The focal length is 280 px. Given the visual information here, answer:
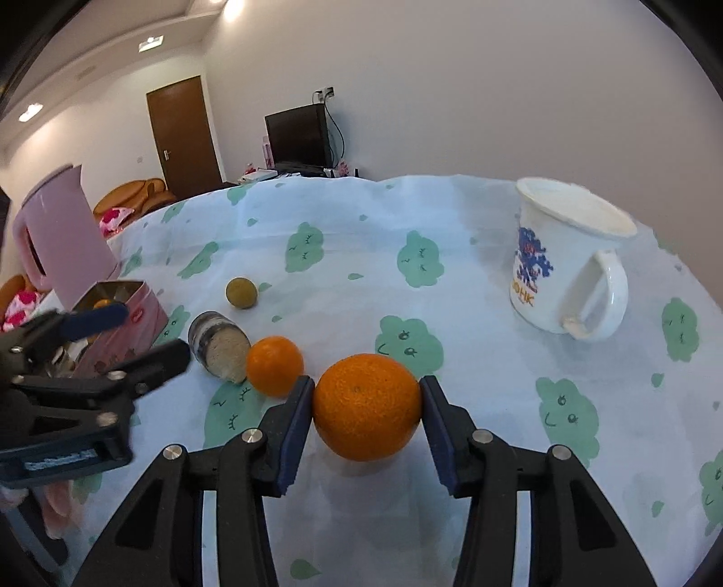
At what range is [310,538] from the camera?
0.097 meters

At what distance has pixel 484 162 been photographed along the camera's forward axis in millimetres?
976

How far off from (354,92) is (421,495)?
1.723 m

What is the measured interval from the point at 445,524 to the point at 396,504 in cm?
2.7

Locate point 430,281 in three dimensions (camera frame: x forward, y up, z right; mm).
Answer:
(235, 25, 56)

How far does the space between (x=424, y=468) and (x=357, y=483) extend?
0.111 ft

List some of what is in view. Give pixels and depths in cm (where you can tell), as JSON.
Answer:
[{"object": "small jar", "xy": [219, 345], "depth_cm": 15.5}, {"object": "pink pitcher", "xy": [63, 235]}, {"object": "white printed mug", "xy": [564, 257], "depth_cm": 13.7}, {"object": "large orange", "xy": [366, 406], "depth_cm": 9.7}, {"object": "brownish round fruit", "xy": [241, 292], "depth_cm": 22.0}, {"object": "smaller orange", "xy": [274, 366], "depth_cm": 14.6}]

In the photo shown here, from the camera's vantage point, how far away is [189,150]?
9.618ft

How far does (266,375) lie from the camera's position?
0.146 meters

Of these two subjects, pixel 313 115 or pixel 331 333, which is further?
pixel 313 115

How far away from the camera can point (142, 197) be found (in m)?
2.431

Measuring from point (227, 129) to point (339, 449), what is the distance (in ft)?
12.738

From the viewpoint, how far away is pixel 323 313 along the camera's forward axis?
216mm

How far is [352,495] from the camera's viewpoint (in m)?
0.114

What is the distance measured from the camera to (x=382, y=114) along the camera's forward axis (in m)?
1.187

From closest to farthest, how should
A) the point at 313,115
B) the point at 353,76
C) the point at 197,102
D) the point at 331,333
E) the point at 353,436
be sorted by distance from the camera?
1. the point at 353,436
2. the point at 331,333
3. the point at 353,76
4. the point at 313,115
5. the point at 197,102

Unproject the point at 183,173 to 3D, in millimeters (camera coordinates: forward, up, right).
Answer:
(3053, 2021, -2661)
